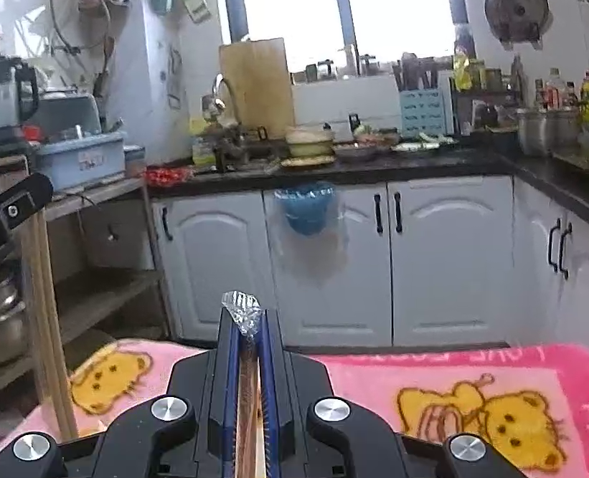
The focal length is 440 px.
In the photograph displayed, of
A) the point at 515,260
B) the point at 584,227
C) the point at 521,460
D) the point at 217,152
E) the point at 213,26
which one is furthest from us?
the point at 213,26

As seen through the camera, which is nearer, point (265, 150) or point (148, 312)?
point (148, 312)

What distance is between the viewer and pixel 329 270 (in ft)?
4.826

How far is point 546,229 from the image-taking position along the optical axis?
3.189 ft

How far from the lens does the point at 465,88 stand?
1594 millimetres

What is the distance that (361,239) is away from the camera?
4.624 ft

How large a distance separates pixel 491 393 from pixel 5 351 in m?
1.042

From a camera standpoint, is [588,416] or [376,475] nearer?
[376,475]

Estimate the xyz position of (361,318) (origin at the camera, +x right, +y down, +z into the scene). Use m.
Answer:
(0.236, 0.276, 1.503)

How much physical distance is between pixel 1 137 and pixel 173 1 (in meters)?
1.199

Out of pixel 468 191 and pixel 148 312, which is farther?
pixel 148 312

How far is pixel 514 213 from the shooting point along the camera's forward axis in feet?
4.123

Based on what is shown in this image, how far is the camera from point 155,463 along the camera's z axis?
2.60 inches

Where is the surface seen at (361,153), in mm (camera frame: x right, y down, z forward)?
(242, -302, 1534)

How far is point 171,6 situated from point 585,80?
1.823 m

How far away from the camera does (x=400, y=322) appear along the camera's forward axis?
4.830 ft

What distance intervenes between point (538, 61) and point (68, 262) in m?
2.098

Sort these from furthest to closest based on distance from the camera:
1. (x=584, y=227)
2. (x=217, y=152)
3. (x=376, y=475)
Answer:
1. (x=217, y=152)
2. (x=584, y=227)
3. (x=376, y=475)

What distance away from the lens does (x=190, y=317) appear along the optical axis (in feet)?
5.432

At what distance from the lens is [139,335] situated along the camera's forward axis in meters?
1.500

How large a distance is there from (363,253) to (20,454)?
4.562ft

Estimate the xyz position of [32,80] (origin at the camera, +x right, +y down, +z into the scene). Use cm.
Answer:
(-71.0, -43.1, 99.4)

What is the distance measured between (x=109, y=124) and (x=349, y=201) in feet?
3.618
